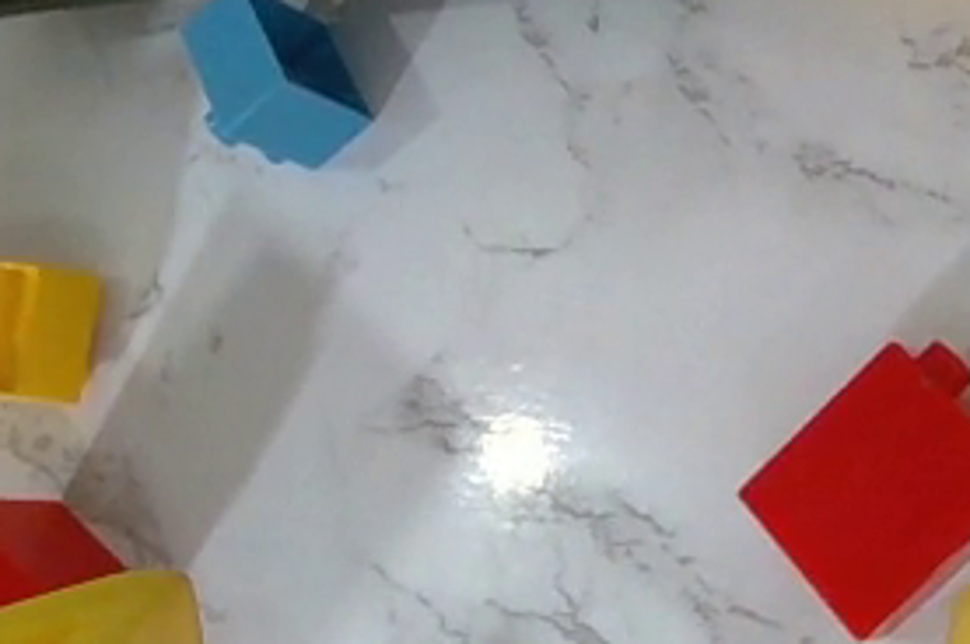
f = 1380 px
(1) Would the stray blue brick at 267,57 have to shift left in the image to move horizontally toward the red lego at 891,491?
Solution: no
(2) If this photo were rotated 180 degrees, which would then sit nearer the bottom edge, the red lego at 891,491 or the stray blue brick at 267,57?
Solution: the stray blue brick
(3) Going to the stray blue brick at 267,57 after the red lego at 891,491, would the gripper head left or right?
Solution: left
